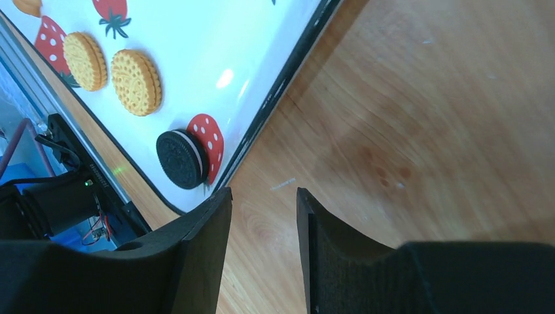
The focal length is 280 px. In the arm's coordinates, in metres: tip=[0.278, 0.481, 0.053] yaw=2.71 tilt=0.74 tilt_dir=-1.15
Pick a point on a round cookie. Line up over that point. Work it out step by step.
Round cookie: pixel (84, 55)
Going straight down, the gripper lands at: (289, 174)
Error right in the image ≈ -0.189 m
Error up in the image ≈ 0.062 m
Image right, in the arm's axes = (cos(yaw), sin(yaw)) = (cos(2.71), sin(2.71)) = (-0.908, 0.418)
Image up, in the arm's axes = (-sin(yaw), cos(yaw)) = (-0.418, -0.908)
Move = error right * image right + error up * image up = -0.189 * (-0.908, 0.418) + 0.062 * (-0.418, -0.908) = (0.146, -0.135) m
New position = tip + move = (0.278, 0.481) + (0.146, -0.135) = (0.424, 0.346) m
Distance to move = sqrt(0.146^2 + (-0.135)^2) = 0.199 m
Already lined up (within 0.02 m)? 0.199 >= 0.02, so no
